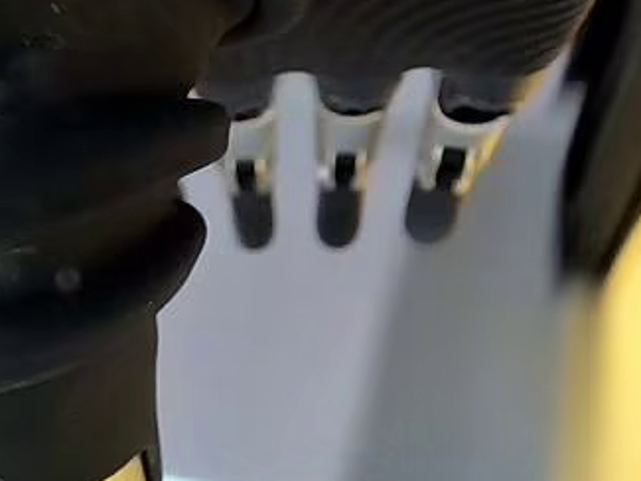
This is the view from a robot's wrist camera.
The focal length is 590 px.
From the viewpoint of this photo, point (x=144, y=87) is 5.1 cm away.
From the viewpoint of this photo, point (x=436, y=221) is 17.0 cm away.
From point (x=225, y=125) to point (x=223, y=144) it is 0.2 cm.
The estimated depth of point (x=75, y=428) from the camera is 6.3 cm.
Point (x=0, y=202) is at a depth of 4.4 cm.
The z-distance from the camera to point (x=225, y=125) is 6.2 cm.
